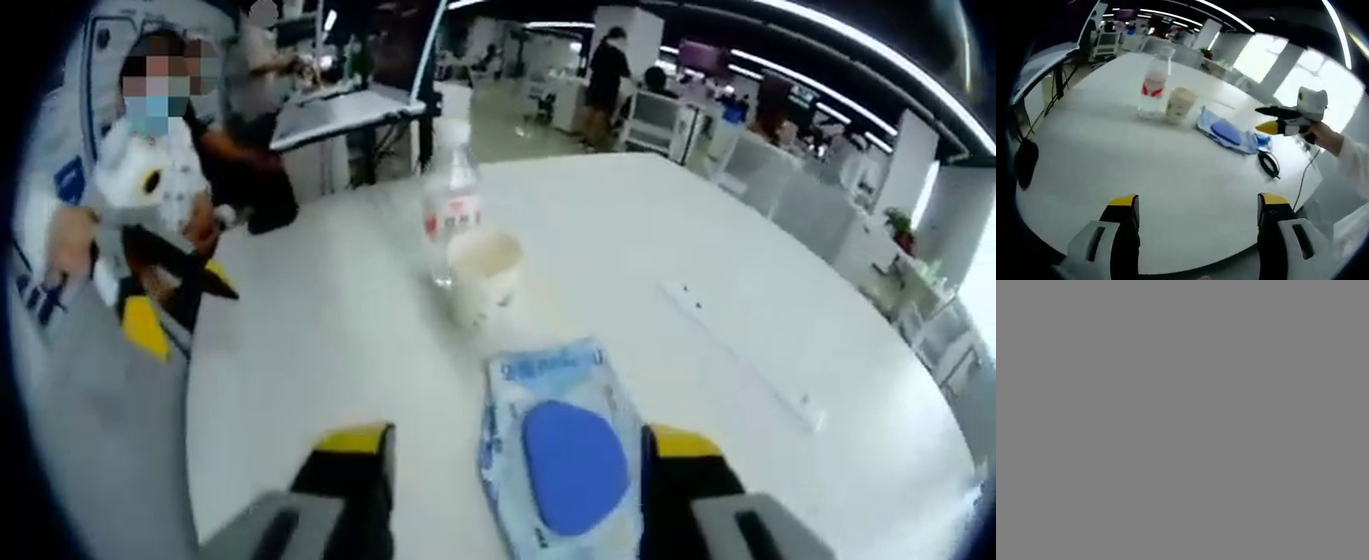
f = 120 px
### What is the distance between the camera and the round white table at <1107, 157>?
182 millimetres

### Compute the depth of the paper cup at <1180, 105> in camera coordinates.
276 millimetres

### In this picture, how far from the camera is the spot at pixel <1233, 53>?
3680 millimetres

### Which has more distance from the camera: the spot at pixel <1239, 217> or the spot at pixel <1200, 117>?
The spot at pixel <1200, 117>

